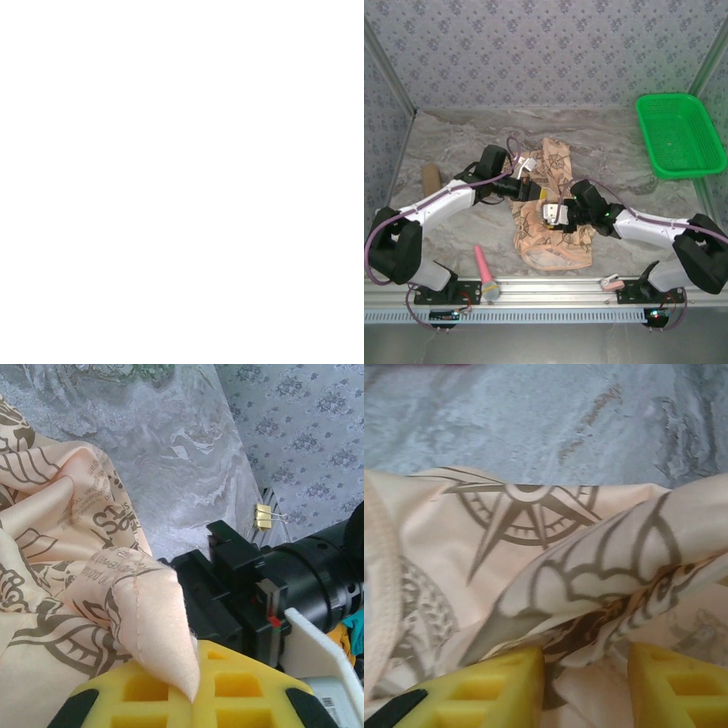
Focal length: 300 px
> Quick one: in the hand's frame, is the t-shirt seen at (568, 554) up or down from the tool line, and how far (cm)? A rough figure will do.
Up by 4 centimeters
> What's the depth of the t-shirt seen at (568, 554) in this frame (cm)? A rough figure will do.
Around 8 centimeters
